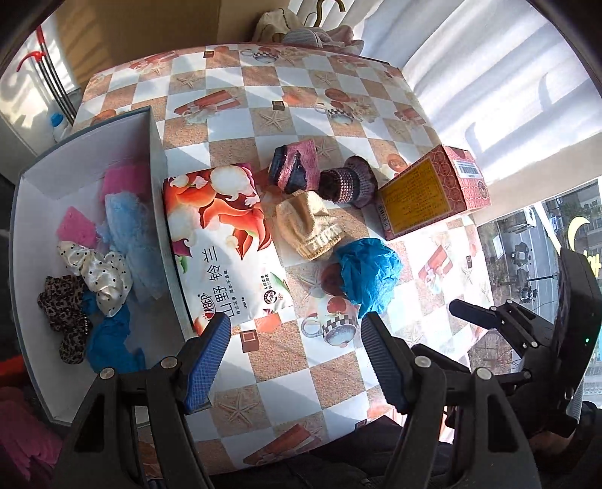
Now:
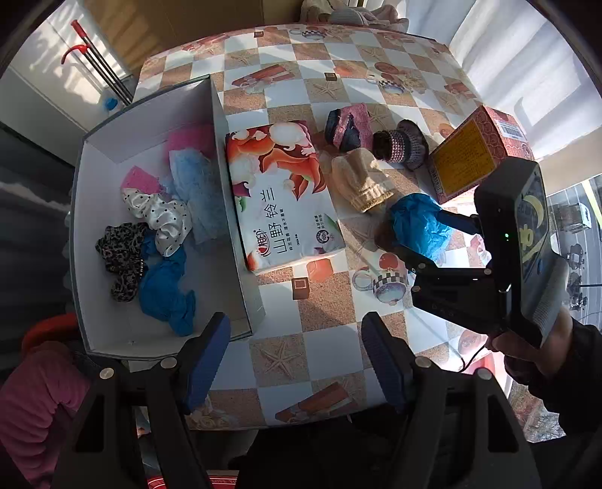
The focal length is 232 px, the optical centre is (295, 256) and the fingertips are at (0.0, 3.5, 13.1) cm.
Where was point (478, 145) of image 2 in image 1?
[433, 185]
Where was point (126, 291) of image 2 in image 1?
[75, 353]
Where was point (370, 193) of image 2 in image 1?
[317, 241]
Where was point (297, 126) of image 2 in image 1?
[241, 170]
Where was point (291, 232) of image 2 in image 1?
[237, 295]
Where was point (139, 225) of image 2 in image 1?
[78, 278]
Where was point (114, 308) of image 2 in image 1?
[65, 370]
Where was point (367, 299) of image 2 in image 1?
[317, 344]
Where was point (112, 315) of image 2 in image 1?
[64, 378]
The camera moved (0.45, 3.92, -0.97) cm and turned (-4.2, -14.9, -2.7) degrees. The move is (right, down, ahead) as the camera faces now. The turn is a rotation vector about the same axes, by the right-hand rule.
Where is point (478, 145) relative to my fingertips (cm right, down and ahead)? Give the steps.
Match in image 1: (433, 185)
Lens distortion: too large to triangulate
Estimated depth ≈ 17.5 cm
Right of the camera ≈ 20.5 cm
Down from the camera ≈ -12.4 cm
From the fingertips = (right, down, depth) − fingertips = (20.5, -12.4, 17.5) − (0.0, 3.5, 13.1) = (20.5, -15.9, 4.4) cm
Is that point where the fingertips would close? no
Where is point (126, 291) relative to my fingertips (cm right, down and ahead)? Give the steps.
Match in image 1: (75, 353)
Lens distortion: too large to triangulate
Estimated depth ≈ 21.8 cm
Right of the camera ≈ -19.8 cm
Down from the camera ≈ 4.1 cm
From the fingertips = (right, down, depth) − fingertips = (-19.8, 4.1, 21.8) − (0.0, 3.5, 13.1) = (-19.8, 0.6, 8.7) cm
Is that point where the fingertips would close? no
